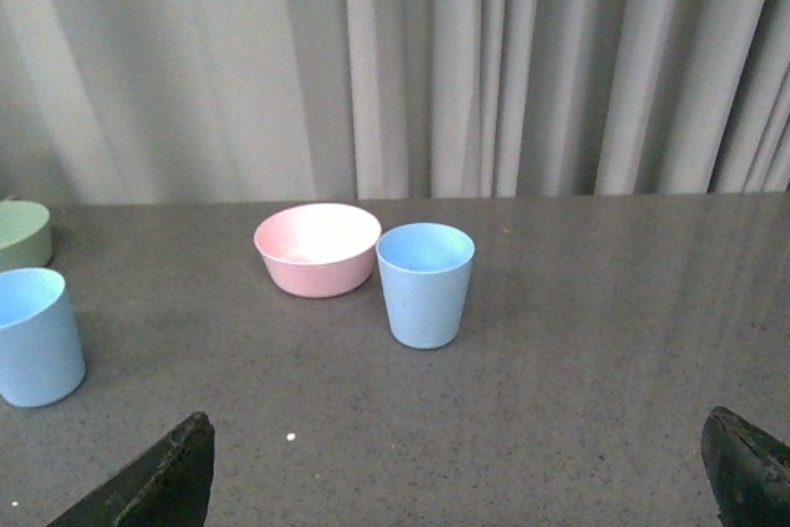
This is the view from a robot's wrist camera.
The gripper tips — how far from the cup at (15,359)? Tell me briefly.
Answer:
From the end effector fingertips to the cup at (15,359) it is 16.0 inches.
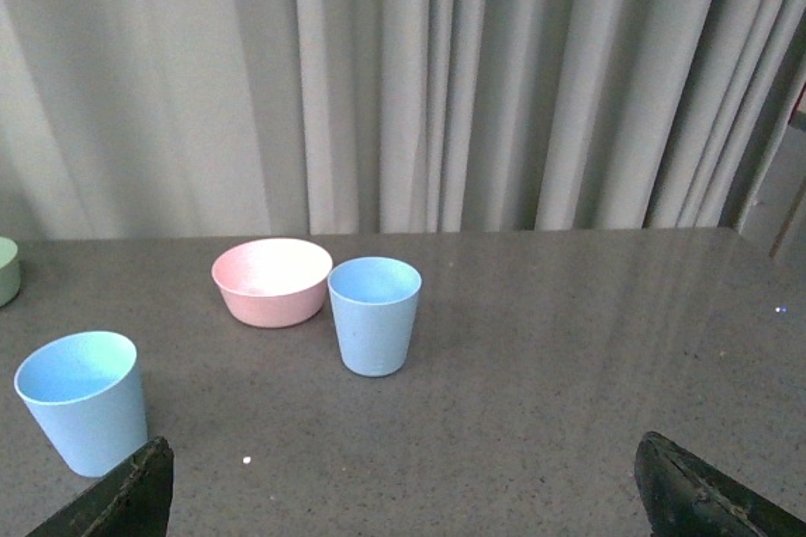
The gripper tips — how far from the cup at (79,384)? Tell me briefly.
Answer:
From the end effector fingertips to the cup at (79,384) it is 14.5 inches.
